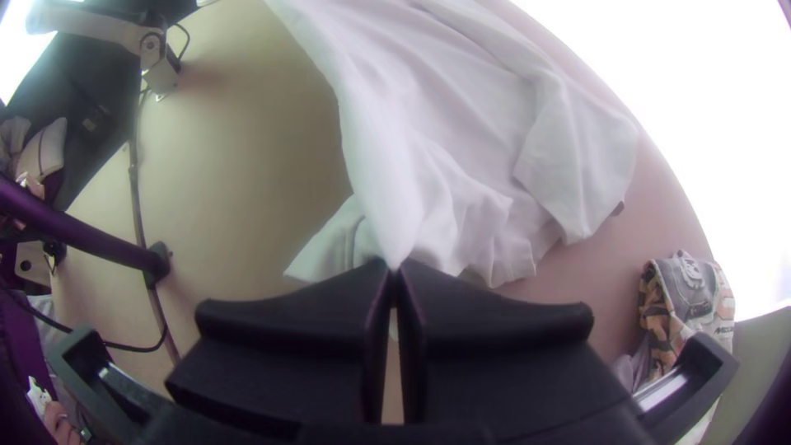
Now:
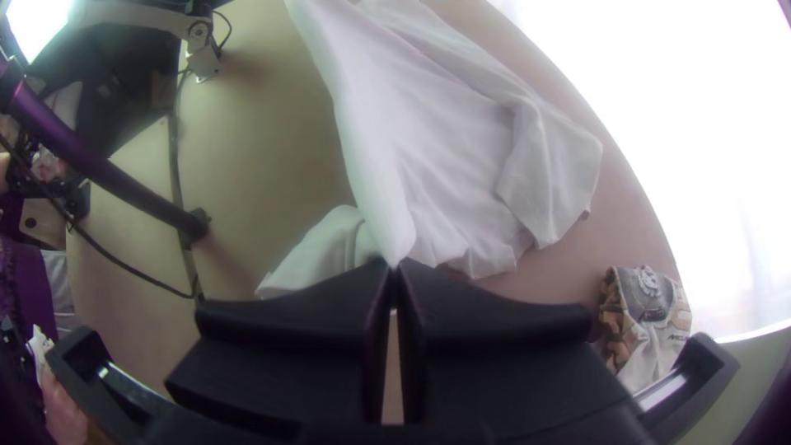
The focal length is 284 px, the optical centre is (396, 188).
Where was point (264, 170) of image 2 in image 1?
[224, 191]
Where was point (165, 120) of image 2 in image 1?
[127, 146]
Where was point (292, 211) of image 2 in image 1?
[257, 237]
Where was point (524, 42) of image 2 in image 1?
[515, 13]
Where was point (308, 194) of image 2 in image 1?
[274, 215]
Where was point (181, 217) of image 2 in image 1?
[141, 256]
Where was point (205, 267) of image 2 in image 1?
[171, 308]
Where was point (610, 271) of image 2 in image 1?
[648, 265]
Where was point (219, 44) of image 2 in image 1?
[178, 55]
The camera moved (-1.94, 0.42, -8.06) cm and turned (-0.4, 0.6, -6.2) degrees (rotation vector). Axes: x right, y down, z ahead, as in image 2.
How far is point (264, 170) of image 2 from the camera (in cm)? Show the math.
Same point in image 1: (224, 191)
Lens distortion: too large to triangulate
Depth ≈ 36.9 cm
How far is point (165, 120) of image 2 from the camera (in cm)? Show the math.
Same point in image 1: (127, 146)
Lens distortion: too large to triangulate
Depth ≈ 39.2 cm
